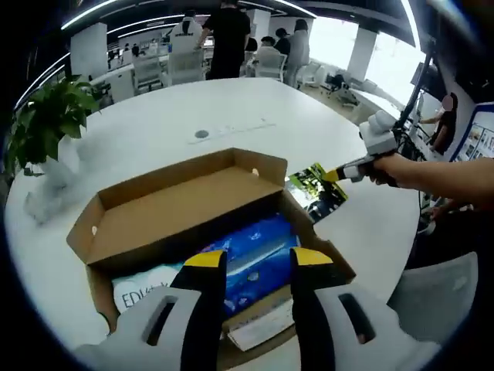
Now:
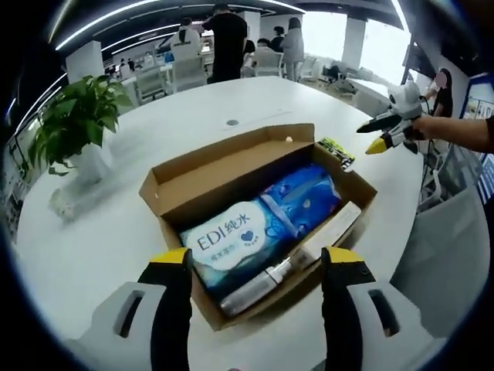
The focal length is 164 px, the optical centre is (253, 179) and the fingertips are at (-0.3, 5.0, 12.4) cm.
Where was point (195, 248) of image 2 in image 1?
[120, 303]
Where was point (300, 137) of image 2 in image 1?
[268, 176]
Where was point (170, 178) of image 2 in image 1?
[120, 202]
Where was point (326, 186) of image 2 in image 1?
[283, 259]
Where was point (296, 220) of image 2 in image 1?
[237, 294]
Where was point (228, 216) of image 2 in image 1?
[152, 279]
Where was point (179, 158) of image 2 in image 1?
[130, 182]
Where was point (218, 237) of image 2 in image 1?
[138, 299]
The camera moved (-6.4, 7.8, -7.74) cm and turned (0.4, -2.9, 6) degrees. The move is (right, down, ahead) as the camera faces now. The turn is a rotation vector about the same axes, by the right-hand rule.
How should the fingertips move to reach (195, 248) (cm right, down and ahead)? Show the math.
Same point in image 1: (120, 303)
Lens distortion: too large to triangulate
Depth: about 18.4 cm
Right of the camera: about -7.4 cm
Down from the camera: about 8.8 cm
Offset = (right, down, depth) - fingertips = (-7.4, 8.8, 18.4) - (-0.3, 5.0, 12.4) = (-7.1, 3.8, 6.0) cm
If I closed now, would that point be between the fingertips? no
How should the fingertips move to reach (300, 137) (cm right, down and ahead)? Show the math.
Same point in image 1: (268, 176)
Lens distortion: small
Corrected for the turn = (268, 176) rotated by (-0.4, 2.9, -6) degrees = (276, 175)
Shift in y = 175 - 137 = 38 px
Pixels from centre = 175 - 179 = -4 px
Depth = (focal length * move down - pixels from centre * move ahead) / shift = (164 * 7.8 - (-4) * (-7.74)) / 38 = (1279.2 - 30.96) / 38 = 1248.24 / 38 = 32.8 cm
Right of the camera: about 9.9 cm
Down from the camera: about -8.7 cm
Offset = (right, down, depth) - fingertips = (9.9, -8.7, 32.8) - (-0.3, 5.0, 12.4) = (10.2, -13.7, 20.4) cm
If I closed now, would that point be between the fingertips? no
